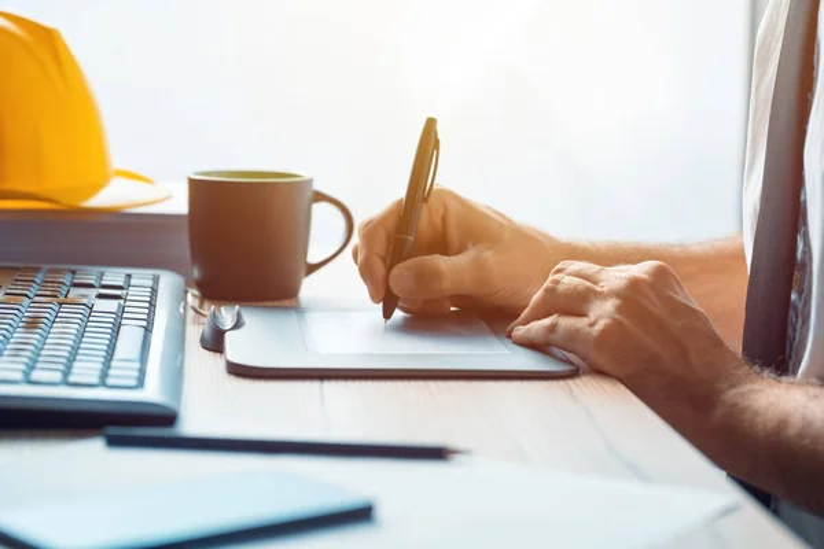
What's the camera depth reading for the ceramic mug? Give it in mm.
1089
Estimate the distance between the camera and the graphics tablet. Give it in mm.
951
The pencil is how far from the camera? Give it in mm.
761
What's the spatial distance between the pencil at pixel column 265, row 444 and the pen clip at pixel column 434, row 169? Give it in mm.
346
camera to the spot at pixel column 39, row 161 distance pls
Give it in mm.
1211
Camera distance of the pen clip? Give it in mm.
1063
